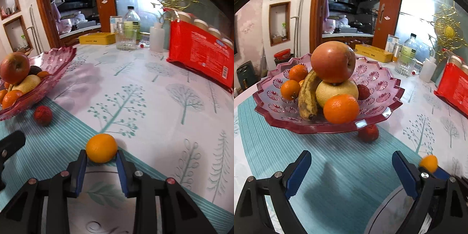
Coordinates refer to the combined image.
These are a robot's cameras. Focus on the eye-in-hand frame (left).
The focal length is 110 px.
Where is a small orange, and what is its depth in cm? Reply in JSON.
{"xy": [101, 147], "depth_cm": 10.8}
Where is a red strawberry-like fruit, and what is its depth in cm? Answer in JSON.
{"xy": [42, 115], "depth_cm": 15.1}
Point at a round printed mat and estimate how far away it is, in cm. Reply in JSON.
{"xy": [104, 194], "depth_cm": 10.4}
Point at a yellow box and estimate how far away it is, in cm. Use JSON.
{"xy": [97, 38], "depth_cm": 39.2}
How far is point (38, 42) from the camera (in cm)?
93.1
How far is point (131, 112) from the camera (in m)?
0.165
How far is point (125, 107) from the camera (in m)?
0.171
